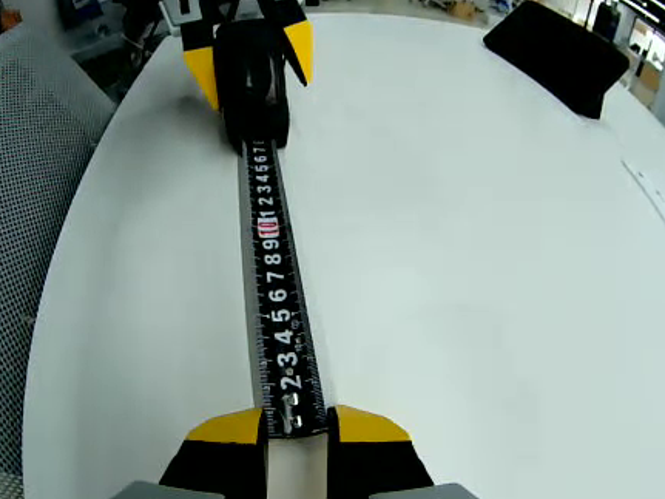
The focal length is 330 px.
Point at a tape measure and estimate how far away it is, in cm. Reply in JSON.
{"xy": [292, 402], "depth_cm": 11.7}
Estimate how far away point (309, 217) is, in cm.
18.6
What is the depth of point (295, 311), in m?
0.144
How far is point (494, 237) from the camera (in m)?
0.176
